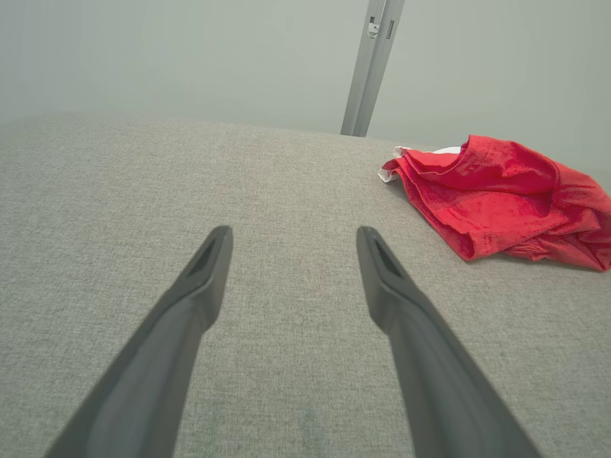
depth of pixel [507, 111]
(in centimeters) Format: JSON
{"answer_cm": 73.8}

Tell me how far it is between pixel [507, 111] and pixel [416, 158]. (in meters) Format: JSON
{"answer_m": 0.619}

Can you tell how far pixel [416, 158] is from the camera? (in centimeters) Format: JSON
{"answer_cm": 29.1}

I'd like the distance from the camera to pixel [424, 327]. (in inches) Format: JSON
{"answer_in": 3.0}

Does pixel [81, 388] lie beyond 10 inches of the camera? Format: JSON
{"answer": false}

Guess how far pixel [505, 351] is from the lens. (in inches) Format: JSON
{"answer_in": 7.7}

